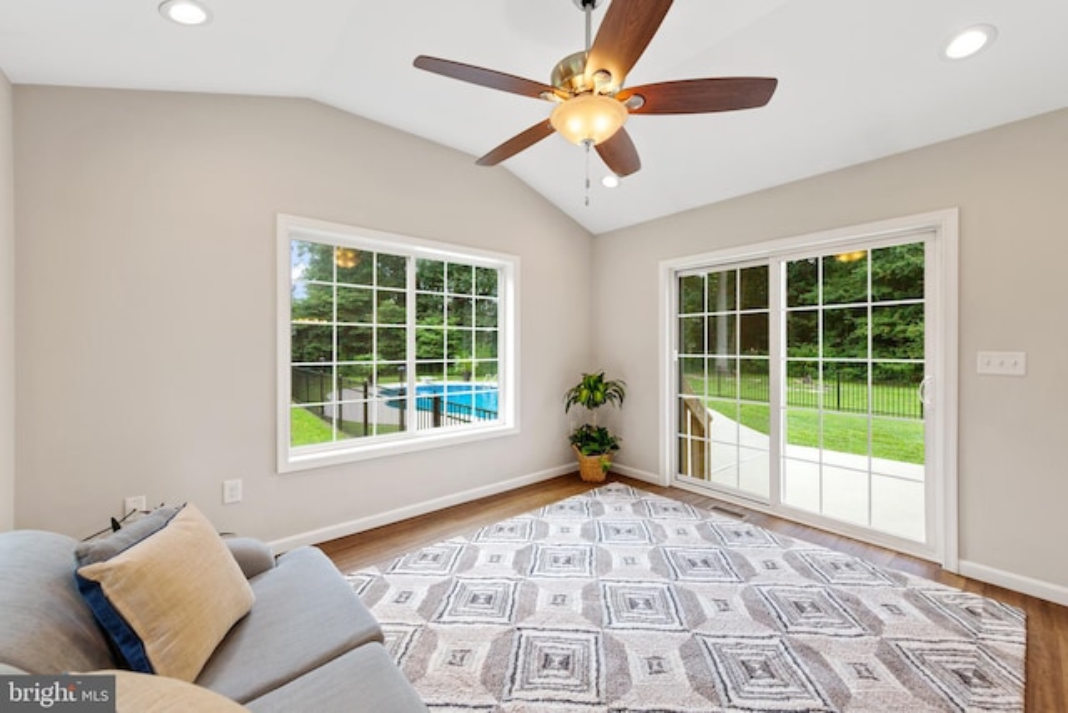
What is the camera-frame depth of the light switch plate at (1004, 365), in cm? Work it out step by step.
Edge pixels: (976, 363), (1026, 364)
Actual span across the line of sight ≈ 26.9 cm
Span in the image = √((1026 − 976)² + (364 − 363)²) = 50 px
Focal length ≈ 460 px
Depth = focal length × actual span / span in the image = 460 × 26.9 / 50 = 247.5 cm
